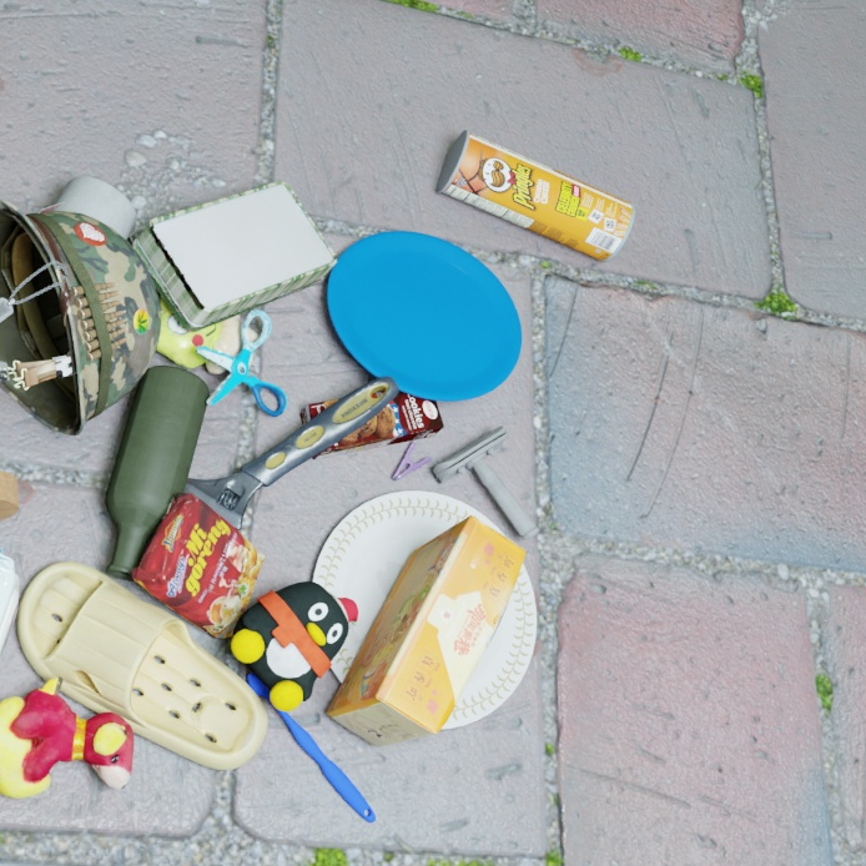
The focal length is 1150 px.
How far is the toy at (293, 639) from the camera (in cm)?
106.4
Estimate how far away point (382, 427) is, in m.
1.184
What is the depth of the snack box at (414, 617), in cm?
106.1
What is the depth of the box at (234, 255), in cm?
118.0
